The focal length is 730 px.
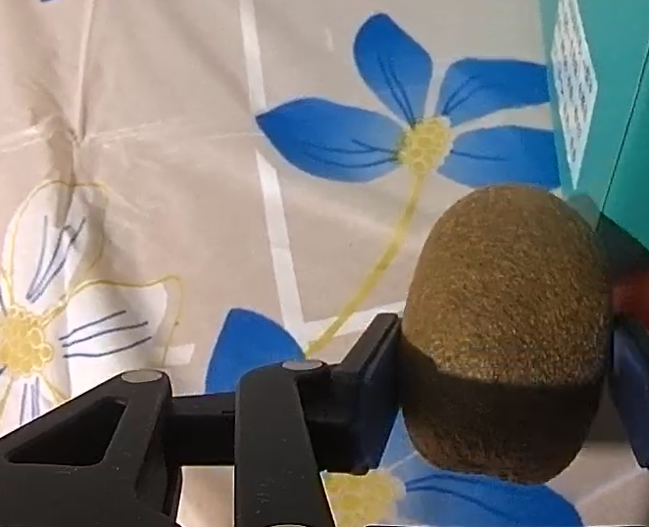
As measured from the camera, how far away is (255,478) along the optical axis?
0.081m

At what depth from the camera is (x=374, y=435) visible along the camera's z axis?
0.375 ft

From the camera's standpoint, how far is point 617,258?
0.178 meters

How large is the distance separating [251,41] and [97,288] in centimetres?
11.4

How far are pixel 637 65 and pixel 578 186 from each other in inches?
2.47

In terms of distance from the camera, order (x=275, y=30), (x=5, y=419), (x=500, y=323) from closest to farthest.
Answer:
(x=500, y=323), (x=5, y=419), (x=275, y=30)

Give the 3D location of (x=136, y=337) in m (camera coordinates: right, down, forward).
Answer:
(-0.054, 0.022, 0.203)

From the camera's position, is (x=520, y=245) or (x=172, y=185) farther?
(x=172, y=185)

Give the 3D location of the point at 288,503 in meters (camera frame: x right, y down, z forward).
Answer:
(-0.005, 0.025, 0.076)

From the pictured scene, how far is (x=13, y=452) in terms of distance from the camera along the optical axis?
8.5 cm

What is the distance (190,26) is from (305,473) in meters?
0.233

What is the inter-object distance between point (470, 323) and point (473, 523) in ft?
0.227

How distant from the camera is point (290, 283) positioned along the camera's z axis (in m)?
0.211

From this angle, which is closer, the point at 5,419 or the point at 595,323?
the point at 595,323

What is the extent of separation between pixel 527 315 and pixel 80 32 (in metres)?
0.235

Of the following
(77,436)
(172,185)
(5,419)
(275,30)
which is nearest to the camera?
(77,436)

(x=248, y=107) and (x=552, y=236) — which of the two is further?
(x=248, y=107)

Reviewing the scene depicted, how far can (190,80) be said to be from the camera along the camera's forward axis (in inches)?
10.23

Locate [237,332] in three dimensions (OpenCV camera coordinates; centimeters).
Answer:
(-2.5, 1.9, 20.4)

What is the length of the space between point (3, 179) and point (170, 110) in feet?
0.216

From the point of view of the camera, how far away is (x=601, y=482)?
0.552 ft

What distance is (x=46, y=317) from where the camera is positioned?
21.0 centimetres

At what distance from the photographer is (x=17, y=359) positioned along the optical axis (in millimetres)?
205
